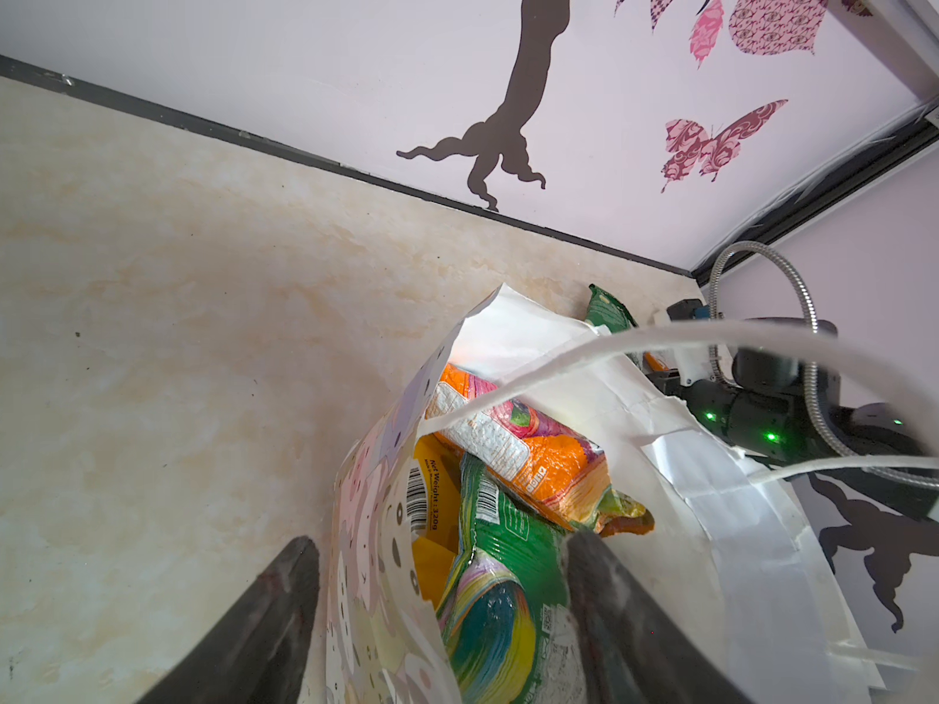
Given the gripper's current pointing direction, how far ahead of the fingertips is the green packet @ [506, 622]?
A: 2.1 inches
B: 3.3 inches
Answer: A
What planar move lines the claw up with the green packet @ [506, 622], no forward motion?
A: 1.3 inches right / 4.7 inches up
B: 1.3 inches left / 4.7 inches up
C: 1.3 inches right / 4.7 inches down
D: 1.3 inches left / 4.7 inches down
Answer: C
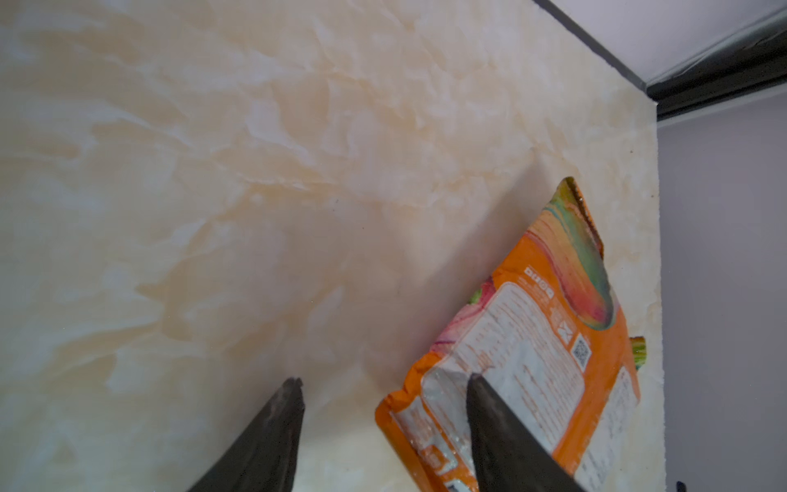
Given the gripper's current pointing direction, how far ahead of the fingertips is the orange packet?
A: 1.0 inches
B: 0.5 inches
Answer: A
What planar move lines the claw up with the orange packet, no forward motion?
A: 2.6 inches left / 0.1 inches up
B: 2.6 inches right / 0.1 inches up
Answer: B
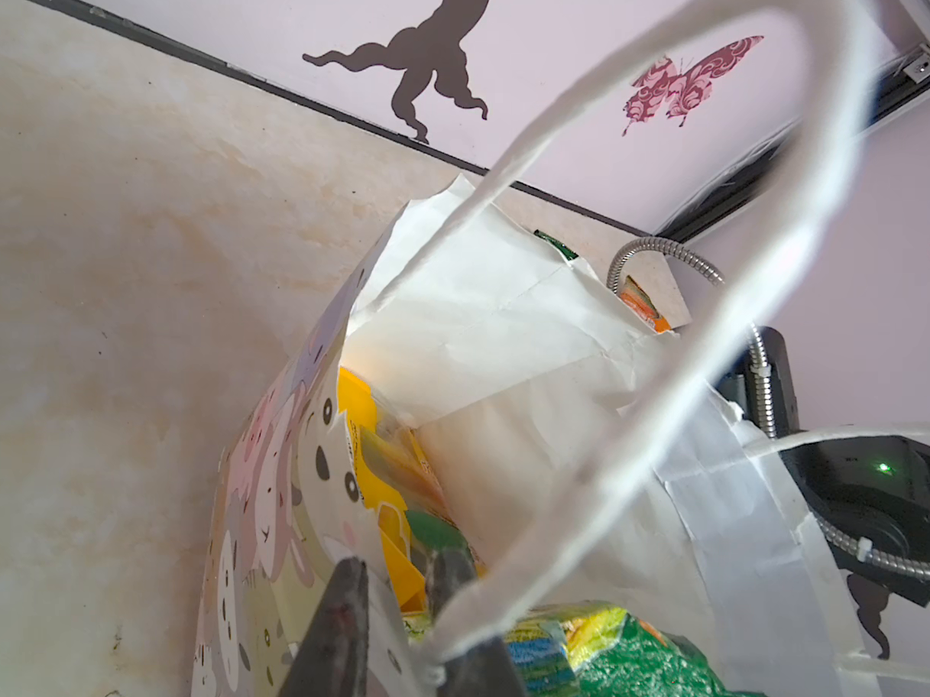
Given the gripper's current pointing direction, how far ahead of the fingertips is the green packet @ [626, 690]?
A: 0.6 inches
B: 1.1 inches
Answer: B
What planar move lines the claw up with the green packet @ [626, 690], no forward motion?
A: 2.8 inches right / 3.4 inches down
B: 2.8 inches right / 3.4 inches up
C: 2.8 inches left / 3.4 inches down
D: 2.8 inches left / 3.4 inches up
Answer: A
